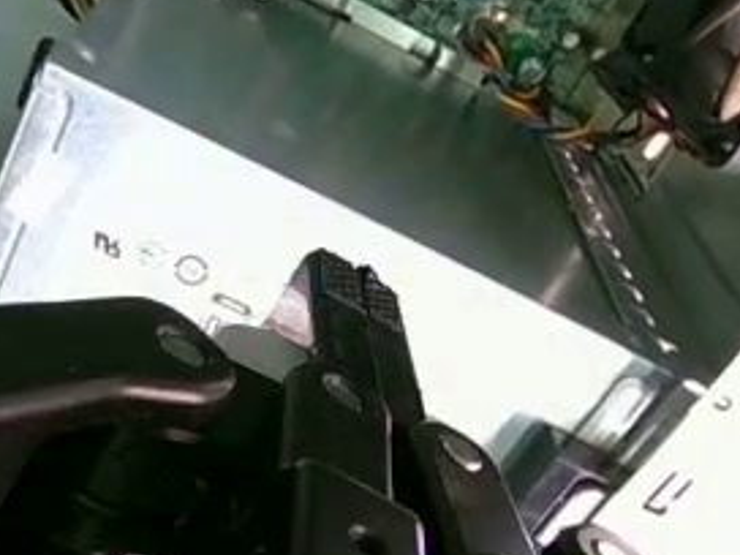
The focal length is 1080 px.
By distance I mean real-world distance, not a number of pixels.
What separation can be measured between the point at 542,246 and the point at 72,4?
0.522 feet

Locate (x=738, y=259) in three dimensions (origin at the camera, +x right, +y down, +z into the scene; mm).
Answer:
(83, -3, 254)

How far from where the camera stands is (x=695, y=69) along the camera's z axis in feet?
0.843

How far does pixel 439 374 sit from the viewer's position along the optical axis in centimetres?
22.5

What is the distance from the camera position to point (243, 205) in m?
0.208

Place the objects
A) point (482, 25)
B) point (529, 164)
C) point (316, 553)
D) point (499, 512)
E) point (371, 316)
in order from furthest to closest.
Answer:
point (482, 25) > point (529, 164) > point (371, 316) > point (499, 512) > point (316, 553)

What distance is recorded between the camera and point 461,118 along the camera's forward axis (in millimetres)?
307

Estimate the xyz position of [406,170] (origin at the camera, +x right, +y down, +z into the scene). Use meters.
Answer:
(0.008, -0.024, 0.247)

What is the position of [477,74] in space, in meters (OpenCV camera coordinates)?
(0.032, -0.061, 0.343)

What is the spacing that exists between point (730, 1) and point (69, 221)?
158mm

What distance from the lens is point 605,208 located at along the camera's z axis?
30.6cm

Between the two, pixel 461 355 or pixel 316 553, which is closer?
pixel 316 553

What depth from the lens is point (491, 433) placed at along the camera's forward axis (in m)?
0.231

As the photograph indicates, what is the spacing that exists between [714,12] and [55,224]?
0.159 meters

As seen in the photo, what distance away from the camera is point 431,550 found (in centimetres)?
11.0

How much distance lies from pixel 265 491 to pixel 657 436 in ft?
0.443

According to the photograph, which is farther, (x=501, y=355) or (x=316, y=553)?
(x=501, y=355)

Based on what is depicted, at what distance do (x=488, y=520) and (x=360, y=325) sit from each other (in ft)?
0.133

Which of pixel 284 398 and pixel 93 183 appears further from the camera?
pixel 93 183

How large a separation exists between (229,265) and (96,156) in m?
0.033

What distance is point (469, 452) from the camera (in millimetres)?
129

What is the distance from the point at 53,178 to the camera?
204 millimetres

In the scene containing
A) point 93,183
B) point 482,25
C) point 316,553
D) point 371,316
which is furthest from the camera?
point 482,25
